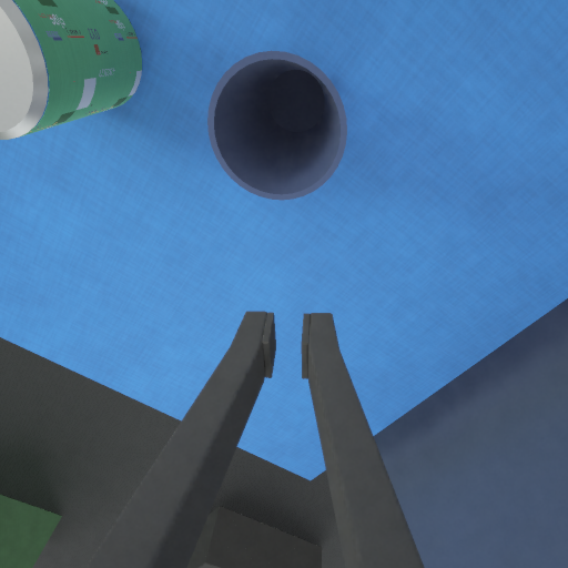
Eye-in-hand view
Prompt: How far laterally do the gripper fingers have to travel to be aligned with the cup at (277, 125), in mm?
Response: From here, 23 millimetres left.

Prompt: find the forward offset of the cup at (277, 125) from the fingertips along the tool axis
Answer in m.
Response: The cup at (277, 125): 0.191 metres.

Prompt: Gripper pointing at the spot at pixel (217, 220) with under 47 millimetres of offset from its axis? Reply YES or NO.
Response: NO

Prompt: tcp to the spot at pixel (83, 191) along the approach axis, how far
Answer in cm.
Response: I'd say 19.9 centimetres.

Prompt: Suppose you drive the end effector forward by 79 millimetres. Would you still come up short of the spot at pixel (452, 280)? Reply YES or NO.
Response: YES

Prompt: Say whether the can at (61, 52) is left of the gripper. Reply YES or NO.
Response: YES

